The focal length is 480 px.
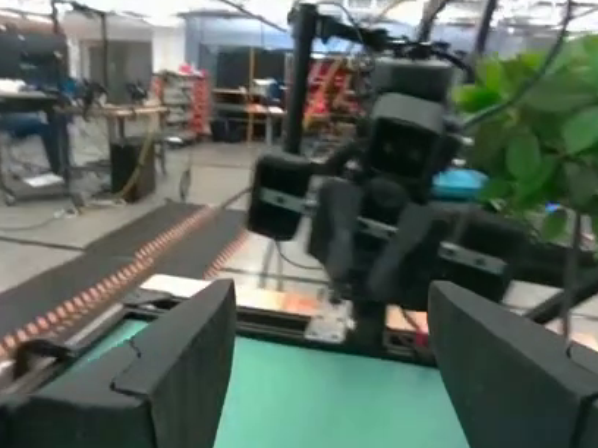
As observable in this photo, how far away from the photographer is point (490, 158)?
411 millimetres

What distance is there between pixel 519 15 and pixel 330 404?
16.268 ft

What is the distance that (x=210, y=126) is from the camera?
19.747 feet

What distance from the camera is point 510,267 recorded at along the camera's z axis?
0.31 metres

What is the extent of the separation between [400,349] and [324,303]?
0.16 m

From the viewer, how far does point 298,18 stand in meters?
1.15

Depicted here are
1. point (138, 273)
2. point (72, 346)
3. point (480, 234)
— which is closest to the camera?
point (480, 234)

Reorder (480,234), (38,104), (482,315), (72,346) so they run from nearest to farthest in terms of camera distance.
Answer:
(482,315) < (480,234) < (72,346) < (38,104)

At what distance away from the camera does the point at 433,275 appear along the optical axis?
1.055 ft

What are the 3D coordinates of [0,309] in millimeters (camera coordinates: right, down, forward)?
(-1749, 503, 2738)

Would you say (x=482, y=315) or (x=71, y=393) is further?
(x=482, y=315)

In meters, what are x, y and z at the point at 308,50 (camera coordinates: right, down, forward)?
(0.023, -0.430, 1.168)

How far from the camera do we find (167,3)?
5530 mm

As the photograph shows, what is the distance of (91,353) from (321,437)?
1.151ft

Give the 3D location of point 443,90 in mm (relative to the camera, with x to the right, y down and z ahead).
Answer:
(109, -101, 359)

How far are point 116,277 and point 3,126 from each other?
2813 mm

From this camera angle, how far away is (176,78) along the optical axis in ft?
18.98

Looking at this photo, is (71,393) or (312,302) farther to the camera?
(312,302)

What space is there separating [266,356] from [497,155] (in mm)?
421

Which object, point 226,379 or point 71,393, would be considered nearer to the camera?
point 71,393

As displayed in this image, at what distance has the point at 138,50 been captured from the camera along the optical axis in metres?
5.56

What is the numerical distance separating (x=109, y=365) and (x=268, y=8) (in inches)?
241.24

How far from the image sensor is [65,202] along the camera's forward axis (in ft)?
15.83
